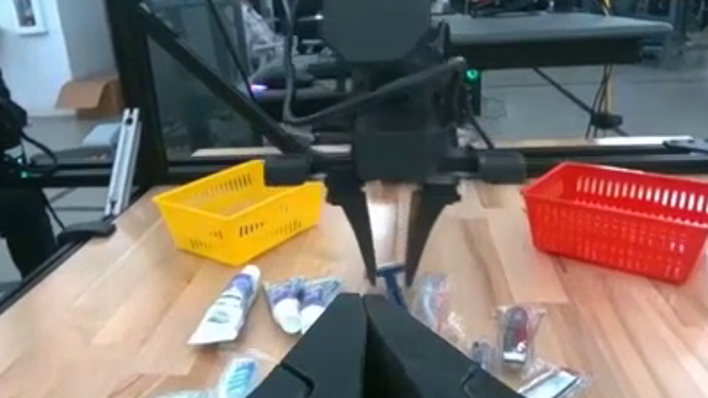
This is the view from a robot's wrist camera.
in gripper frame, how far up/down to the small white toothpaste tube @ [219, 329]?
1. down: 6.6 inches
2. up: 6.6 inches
1.
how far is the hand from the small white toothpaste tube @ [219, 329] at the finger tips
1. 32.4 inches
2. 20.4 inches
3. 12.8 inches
3.
